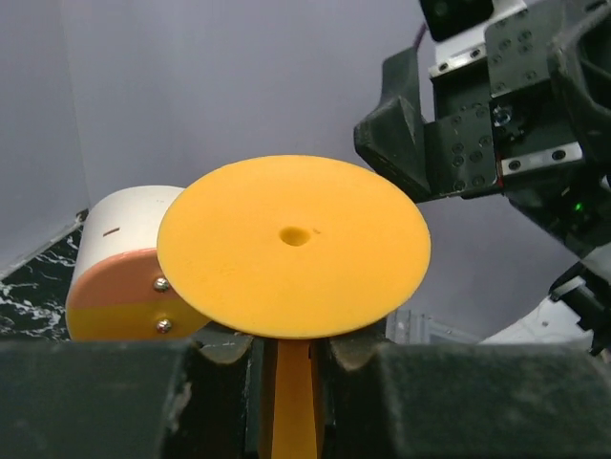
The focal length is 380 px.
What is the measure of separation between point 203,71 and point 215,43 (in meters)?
0.052

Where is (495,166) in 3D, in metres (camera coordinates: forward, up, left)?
(0.194, 0.034, -0.103)

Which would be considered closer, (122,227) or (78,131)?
(122,227)

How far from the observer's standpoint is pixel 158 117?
71.0 cm

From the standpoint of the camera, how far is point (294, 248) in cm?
9.7

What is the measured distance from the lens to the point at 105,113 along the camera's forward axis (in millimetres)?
748

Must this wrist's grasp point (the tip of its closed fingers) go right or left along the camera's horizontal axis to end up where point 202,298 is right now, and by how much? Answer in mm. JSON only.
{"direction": "left", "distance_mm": 20}

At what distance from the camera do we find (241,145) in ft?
2.261

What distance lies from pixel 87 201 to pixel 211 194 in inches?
36.64

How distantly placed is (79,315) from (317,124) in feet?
1.465

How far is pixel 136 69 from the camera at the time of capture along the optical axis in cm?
67.1

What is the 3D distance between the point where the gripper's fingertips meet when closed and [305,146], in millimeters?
532

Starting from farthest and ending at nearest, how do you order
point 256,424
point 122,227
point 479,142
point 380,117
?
1. point 122,227
2. point 479,142
3. point 380,117
4. point 256,424

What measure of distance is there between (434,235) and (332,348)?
65.9cm

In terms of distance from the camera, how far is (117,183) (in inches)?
33.23

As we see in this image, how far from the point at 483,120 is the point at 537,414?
20.5cm

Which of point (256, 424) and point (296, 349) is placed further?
point (296, 349)

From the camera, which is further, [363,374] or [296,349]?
[296,349]

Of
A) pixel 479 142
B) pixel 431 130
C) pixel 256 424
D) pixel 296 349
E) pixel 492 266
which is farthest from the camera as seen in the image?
pixel 492 266

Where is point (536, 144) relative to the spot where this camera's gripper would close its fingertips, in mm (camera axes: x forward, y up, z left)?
(37, 63, -121)

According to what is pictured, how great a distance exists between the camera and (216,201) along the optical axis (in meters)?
0.110

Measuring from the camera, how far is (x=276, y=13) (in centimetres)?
54.9

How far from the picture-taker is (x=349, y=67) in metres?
0.562

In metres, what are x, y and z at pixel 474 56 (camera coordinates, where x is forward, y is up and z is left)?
(0.218, 0.103, -0.103)

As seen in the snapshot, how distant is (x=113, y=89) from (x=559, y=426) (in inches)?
32.78

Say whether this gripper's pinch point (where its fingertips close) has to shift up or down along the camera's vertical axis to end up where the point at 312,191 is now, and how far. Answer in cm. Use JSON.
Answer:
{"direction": "up", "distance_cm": 3.1}

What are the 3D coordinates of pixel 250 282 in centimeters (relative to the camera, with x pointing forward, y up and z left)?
(9.0, -1.2, 1.1)
